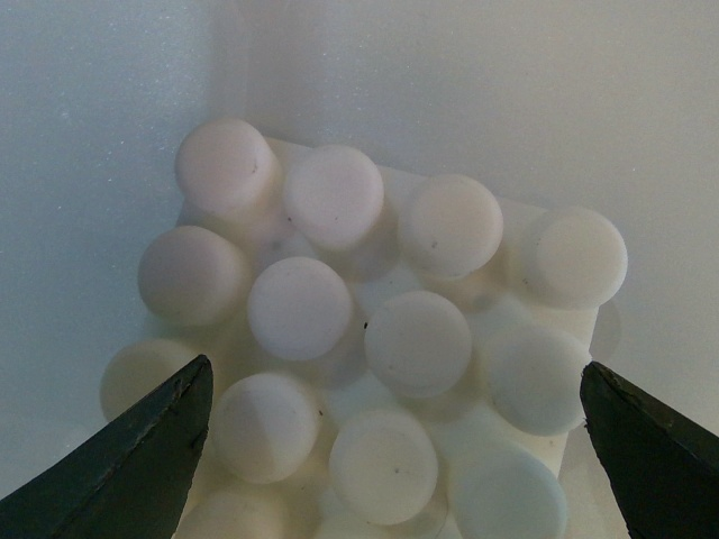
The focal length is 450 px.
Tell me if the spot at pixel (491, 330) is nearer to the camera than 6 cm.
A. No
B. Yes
A. No
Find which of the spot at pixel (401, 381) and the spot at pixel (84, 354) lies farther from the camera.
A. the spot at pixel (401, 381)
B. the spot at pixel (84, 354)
B. the spot at pixel (84, 354)
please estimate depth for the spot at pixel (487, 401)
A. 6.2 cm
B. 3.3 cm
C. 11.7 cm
C. 11.7 cm
